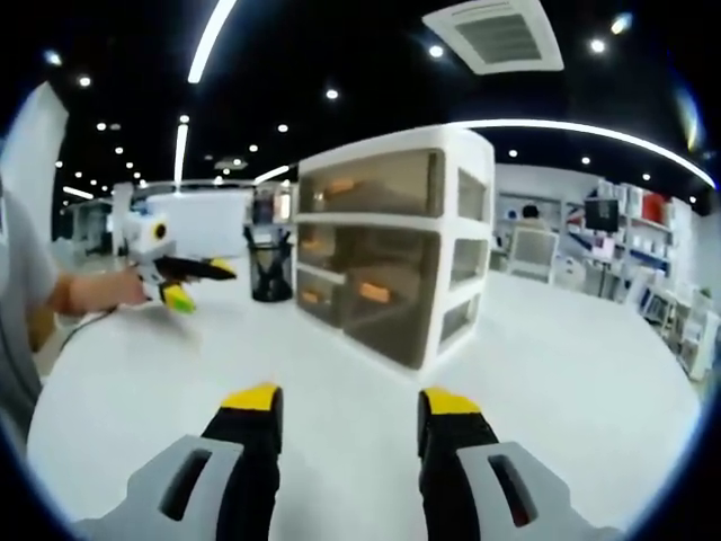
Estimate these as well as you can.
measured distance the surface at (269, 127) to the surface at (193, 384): 4670 millimetres
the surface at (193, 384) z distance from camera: 169 millimetres
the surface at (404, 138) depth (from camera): 181 millimetres
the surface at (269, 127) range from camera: 3567 millimetres
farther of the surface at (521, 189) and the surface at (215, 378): The surface at (521, 189)
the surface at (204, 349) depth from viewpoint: 229 millimetres
